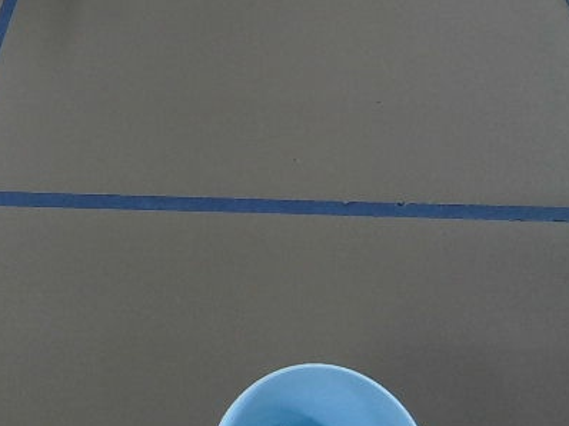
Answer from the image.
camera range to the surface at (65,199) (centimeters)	38.1
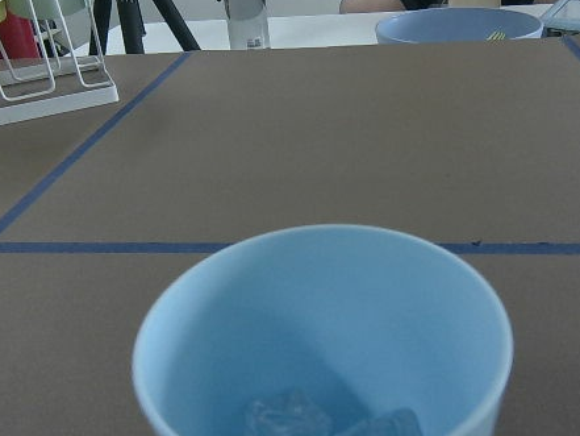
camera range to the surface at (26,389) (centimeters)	24.4
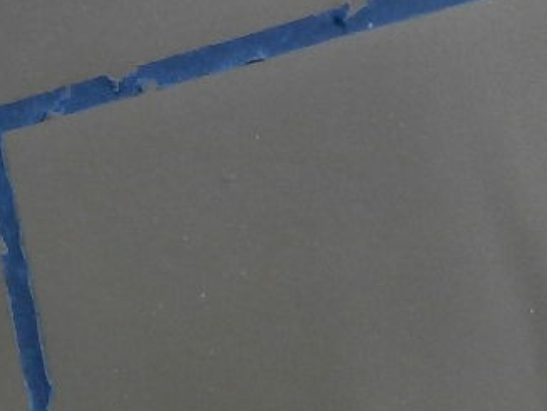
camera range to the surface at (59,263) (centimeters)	26.5
